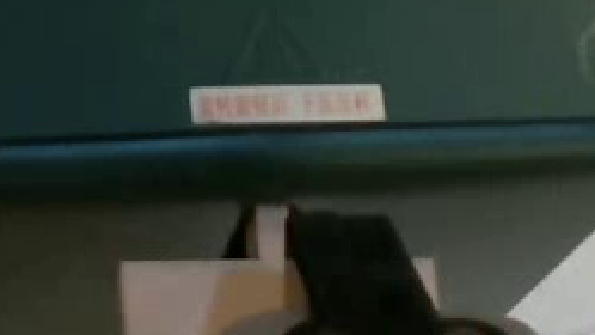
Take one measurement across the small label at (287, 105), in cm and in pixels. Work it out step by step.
Actual size ≈ 3.0 cm
Edges: (189, 105), (383, 105)
Size in the image = 383 − 189 = 194 px
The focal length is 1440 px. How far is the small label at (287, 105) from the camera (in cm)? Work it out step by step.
Distance from the camera = focal length × actual size / size in the image = 1440 × 3.0 / 194 = 22.3 cm
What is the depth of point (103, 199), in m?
0.219
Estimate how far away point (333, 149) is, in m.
0.219
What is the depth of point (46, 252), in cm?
23.8
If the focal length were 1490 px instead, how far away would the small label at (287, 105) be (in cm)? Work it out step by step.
Distance from the camera = focal length × actual size / size in the image = 1490 × 3.0 / 194 = 23.0 cm
